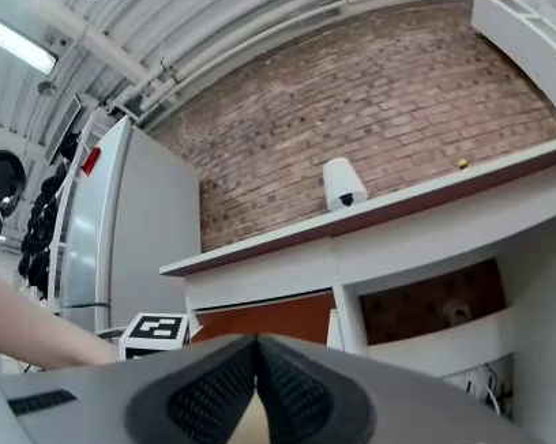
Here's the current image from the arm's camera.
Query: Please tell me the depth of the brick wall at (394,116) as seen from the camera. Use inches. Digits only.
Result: 35.8
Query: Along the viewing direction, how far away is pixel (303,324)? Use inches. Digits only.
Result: 13.1
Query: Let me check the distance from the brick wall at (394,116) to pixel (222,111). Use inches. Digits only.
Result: 46.1
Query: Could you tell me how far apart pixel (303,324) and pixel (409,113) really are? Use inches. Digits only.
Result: 42.9
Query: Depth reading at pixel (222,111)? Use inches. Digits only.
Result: 56.5
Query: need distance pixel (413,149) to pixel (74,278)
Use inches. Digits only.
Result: 61.3
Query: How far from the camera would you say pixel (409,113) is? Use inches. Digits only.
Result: 34.7
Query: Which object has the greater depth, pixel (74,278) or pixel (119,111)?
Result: pixel (119,111)
